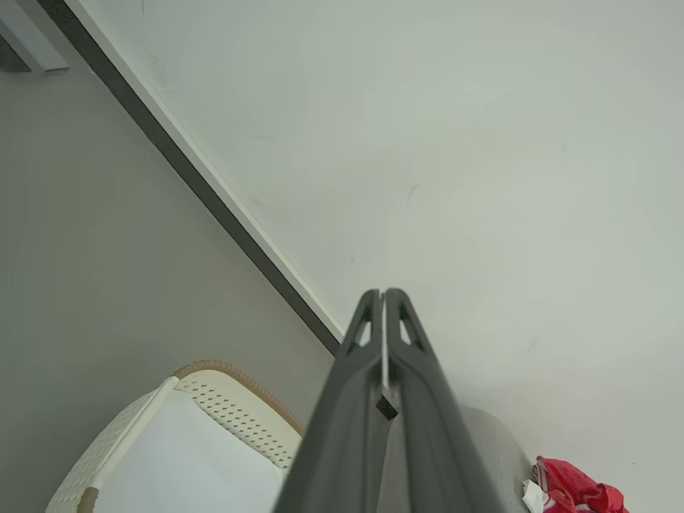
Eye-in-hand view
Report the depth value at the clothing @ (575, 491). 54.9 centimetres
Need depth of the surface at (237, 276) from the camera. 70.9 centimetres
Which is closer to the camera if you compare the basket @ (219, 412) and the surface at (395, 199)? The basket @ (219, 412)
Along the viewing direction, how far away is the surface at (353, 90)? 54.5 centimetres
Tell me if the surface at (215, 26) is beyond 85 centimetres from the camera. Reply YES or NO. NO
